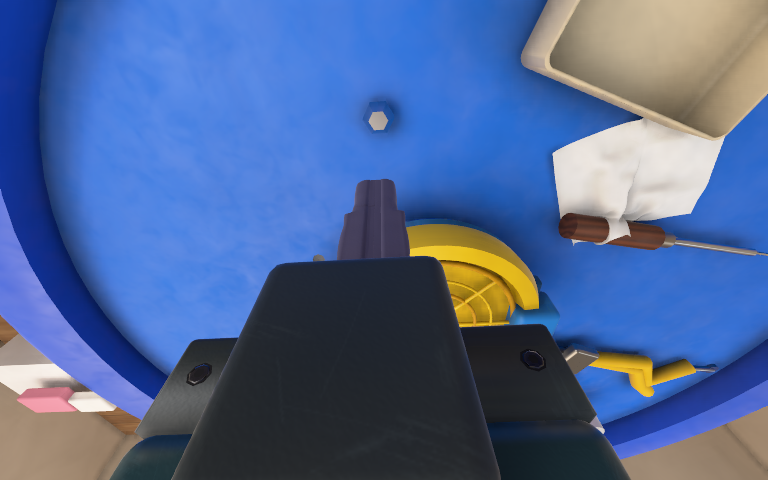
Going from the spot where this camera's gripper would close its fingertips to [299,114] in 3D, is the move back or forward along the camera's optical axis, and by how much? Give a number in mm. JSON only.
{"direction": "forward", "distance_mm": 109}

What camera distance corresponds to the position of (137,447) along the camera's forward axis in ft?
0.157

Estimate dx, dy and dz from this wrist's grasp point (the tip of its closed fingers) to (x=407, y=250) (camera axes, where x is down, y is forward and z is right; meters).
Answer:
(0.031, -0.061, 0.013)

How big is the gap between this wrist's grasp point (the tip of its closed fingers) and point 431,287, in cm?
12.7

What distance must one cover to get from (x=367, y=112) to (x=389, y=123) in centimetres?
2.2

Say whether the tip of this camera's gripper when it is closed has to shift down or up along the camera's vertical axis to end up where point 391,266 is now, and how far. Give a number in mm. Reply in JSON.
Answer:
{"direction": "down", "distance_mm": 32}

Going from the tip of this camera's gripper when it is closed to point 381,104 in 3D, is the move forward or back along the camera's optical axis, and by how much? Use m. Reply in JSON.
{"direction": "forward", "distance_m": 0.092}

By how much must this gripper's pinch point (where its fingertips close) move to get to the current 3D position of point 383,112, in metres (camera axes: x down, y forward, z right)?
(-0.087, 0.090, 0.004)

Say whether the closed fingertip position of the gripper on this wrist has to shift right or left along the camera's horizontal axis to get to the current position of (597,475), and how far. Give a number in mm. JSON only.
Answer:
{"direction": "right", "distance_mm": 35}

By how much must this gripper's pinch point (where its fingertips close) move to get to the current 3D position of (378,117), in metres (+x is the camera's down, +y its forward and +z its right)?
(-0.083, 0.092, -0.001)

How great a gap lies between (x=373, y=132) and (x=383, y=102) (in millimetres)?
28

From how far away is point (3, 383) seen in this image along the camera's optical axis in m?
1.486

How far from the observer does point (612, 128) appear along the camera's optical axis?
11.18 inches

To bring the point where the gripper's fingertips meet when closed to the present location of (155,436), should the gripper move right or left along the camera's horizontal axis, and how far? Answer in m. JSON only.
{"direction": "left", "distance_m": 0.035}

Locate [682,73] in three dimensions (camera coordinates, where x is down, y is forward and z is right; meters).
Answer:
(-0.148, 0.255, 0.266)

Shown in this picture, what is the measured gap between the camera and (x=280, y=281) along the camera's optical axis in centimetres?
4.7

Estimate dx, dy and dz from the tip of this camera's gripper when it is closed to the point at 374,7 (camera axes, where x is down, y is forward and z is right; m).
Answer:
(-0.159, 0.063, -0.003)

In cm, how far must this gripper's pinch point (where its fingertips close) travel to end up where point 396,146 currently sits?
14.5

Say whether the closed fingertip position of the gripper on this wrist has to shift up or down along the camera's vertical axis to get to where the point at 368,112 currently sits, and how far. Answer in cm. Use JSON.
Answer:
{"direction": "up", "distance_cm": 8.9}

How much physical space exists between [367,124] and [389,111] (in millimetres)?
23
